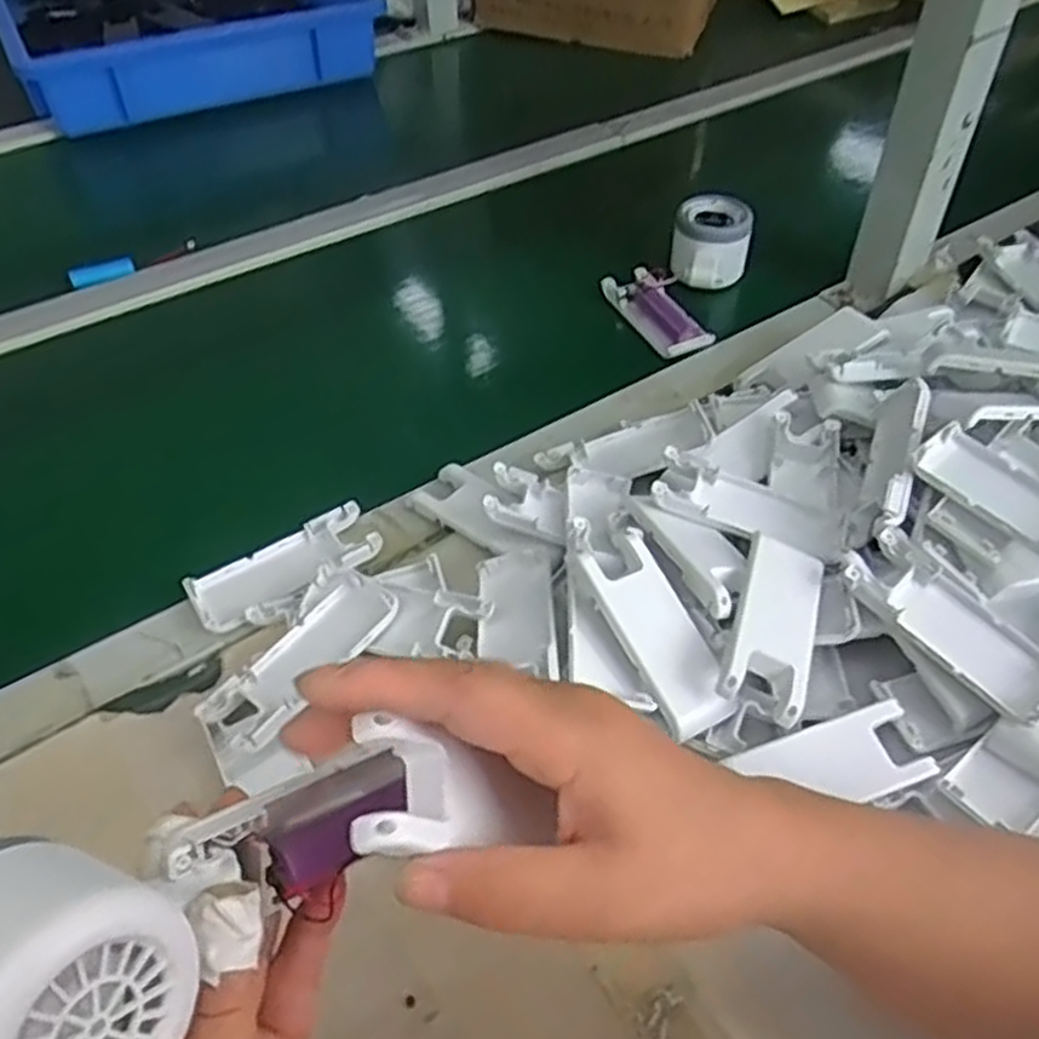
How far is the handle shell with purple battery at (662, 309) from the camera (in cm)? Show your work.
Opposite edges: (609, 276), (683, 356)
True size ≈ 8.3 cm
Size in the image = √((683 − 609)² + (356 − 276)²) = 109 px
Focal length ≈ 890 px
Depth = focal length × true size / size in the image = 890 × 8.3 / 109 = 67.8 cm
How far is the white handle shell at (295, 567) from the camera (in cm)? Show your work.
Opposite edges: (199, 619), (379, 533)
True size ≈ 11.2 cm
Size in the image = √((379 − 199)² + (619 − 533)²) = 199 px
Depth = focal length × true size / size in the image = 890 × 11.2 / 199 = 50.1 cm
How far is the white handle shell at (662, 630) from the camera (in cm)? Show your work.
Opposite edges: (580, 518), (709, 729)
True size ≈ 12.1 cm
Size in the image = √((709 − 580)² + (729 − 518)²) = 247 px
Depth = focal length × true size / size in the image = 890 × 12.1 / 247 = 43.6 cm
